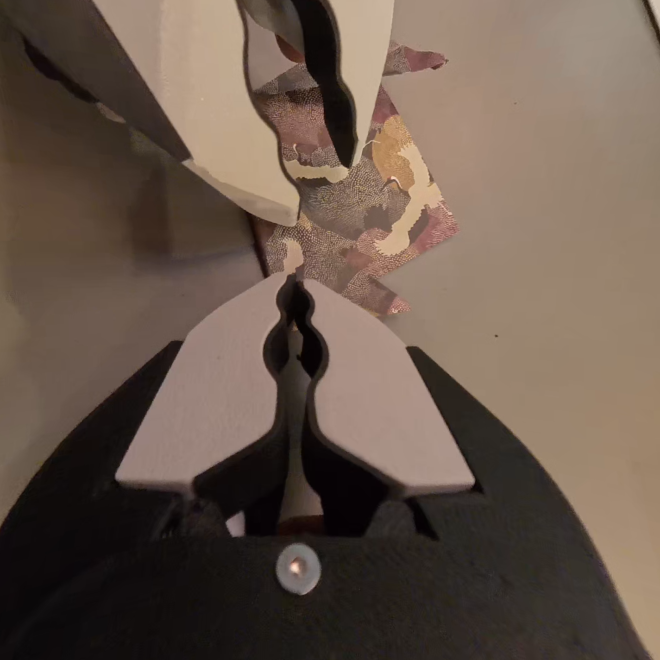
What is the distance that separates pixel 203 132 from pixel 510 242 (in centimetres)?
15.8

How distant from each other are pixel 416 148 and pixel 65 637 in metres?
0.193

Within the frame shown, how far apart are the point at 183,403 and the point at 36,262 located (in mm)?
83

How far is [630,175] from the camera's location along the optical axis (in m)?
0.232

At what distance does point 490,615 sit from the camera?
0.161ft

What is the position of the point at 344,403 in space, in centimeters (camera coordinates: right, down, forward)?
(0.2, 1.5, 8.0)

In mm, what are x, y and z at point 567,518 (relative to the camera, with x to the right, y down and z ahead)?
(37, 30, 65)

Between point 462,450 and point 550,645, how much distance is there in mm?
29

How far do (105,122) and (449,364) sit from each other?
16.6cm

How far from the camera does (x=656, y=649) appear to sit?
0.201 metres

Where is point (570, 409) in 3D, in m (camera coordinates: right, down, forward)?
(0.115, 0.038, 0.196)

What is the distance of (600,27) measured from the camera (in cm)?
23.7

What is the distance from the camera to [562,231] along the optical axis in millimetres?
206

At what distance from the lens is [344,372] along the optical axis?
0.087 m

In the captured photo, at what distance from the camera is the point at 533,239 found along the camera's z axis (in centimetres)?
19.8

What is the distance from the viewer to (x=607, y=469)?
20.1 cm

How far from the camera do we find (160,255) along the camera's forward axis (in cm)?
12.7
